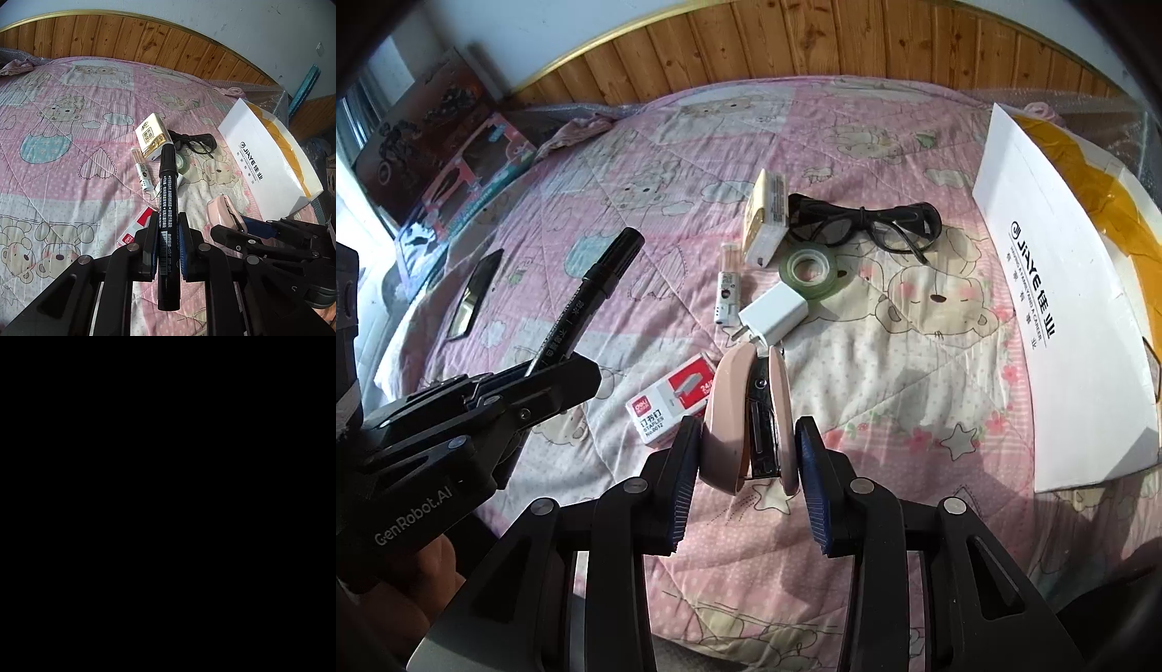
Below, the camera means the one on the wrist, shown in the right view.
How much is the width of the white charger plug at (x=775, y=313)? Use mm.
Somewhere near 45 millimetres.
The slim white tube at (x=727, y=284) is how far from the camera? Use mm.
Around 253 millimetres.
Where along the depth axis is the pink stapler at (x=750, y=414), counting from the camera? Use mm.
It's 115 millimetres away.
